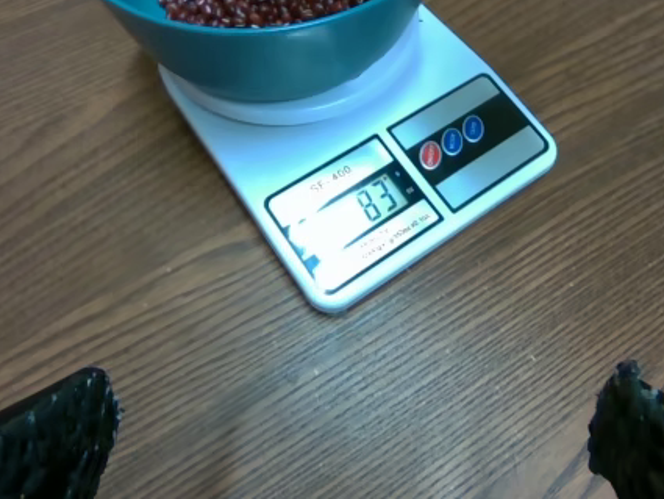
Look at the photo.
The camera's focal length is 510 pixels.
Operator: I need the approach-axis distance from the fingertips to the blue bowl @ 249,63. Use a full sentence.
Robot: For the fingertips to be even with the blue bowl @ 249,63, the arm must advance 5.0 inches.
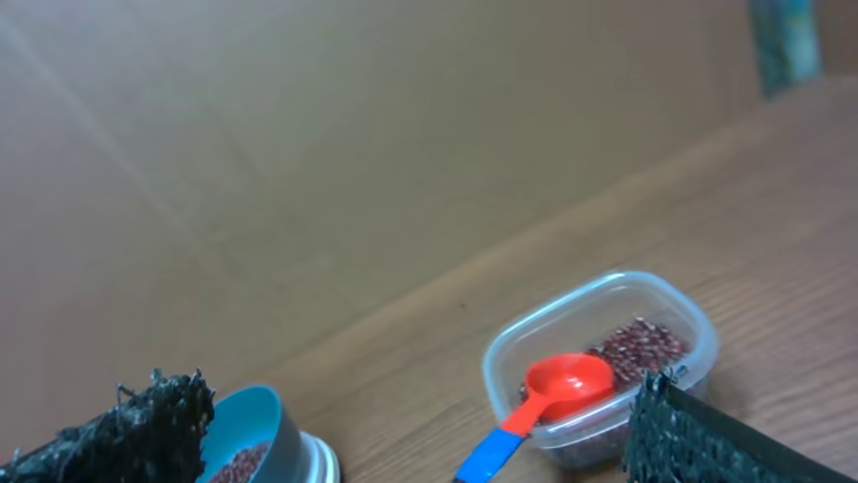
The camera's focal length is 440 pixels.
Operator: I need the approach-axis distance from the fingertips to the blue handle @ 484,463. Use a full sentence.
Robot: For the fingertips to be even with the blue handle @ 484,463, the arm must advance 4.3 inches.
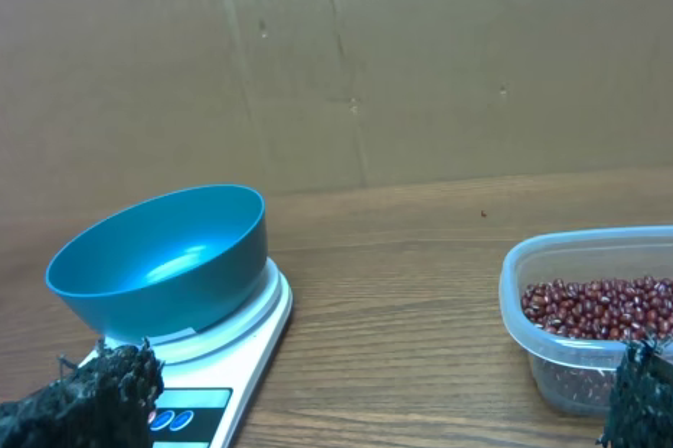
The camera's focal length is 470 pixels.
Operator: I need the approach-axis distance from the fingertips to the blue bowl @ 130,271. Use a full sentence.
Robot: For the fingertips to be even with the blue bowl @ 130,271, the arm must advance 11.0 inches.
